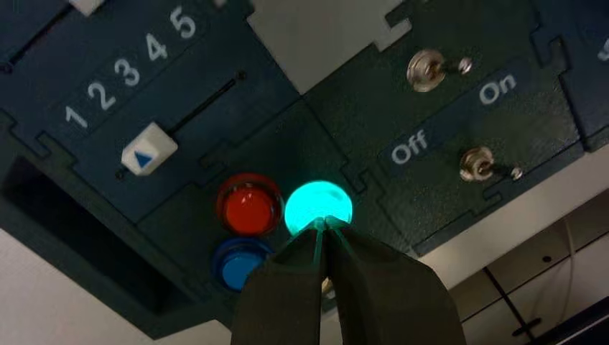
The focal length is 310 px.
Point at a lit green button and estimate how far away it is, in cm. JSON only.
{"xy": [317, 203], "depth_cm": 14.7}
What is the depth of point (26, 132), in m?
0.130
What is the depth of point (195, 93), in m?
0.130
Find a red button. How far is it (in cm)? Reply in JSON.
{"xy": [248, 208], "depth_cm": 14.3}
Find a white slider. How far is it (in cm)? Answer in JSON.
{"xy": [148, 148], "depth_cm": 12.3}
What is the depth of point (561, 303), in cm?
36.9
